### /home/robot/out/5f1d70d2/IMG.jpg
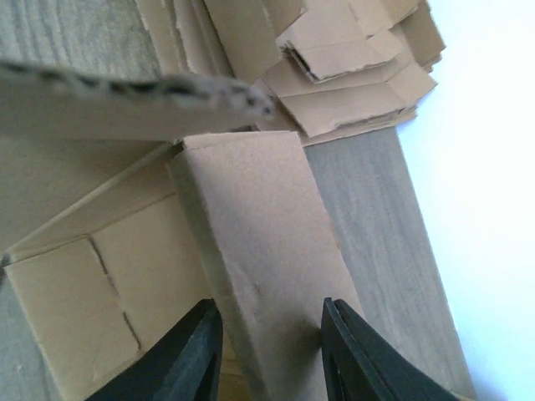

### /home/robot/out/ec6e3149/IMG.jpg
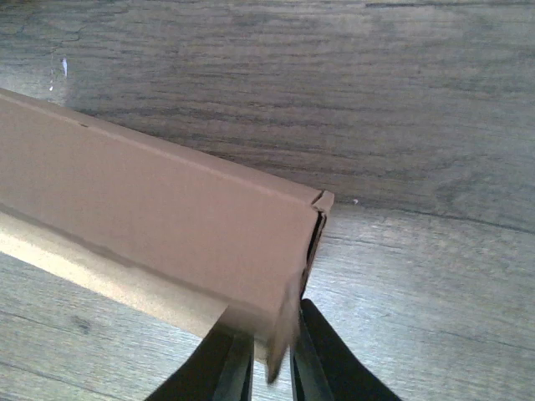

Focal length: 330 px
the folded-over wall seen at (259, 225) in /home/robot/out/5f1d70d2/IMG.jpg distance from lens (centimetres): 9.0
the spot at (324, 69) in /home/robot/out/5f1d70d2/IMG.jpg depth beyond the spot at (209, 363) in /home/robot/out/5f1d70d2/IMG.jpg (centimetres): 30.1
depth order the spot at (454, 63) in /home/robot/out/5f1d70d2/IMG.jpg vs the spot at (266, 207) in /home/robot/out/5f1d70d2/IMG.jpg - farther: spot at (454, 63) in /home/robot/out/5f1d70d2/IMG.jpg
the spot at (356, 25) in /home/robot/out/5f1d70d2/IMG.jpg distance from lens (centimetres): 48.3
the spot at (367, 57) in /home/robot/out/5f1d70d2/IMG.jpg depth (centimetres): 45.4
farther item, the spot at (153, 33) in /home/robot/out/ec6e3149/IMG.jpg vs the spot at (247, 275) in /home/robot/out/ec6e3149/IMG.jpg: spot at (153, 33) in /home/robot/out/ec6e3149/IMG.jpg
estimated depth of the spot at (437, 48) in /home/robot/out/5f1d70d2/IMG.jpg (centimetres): 49.4
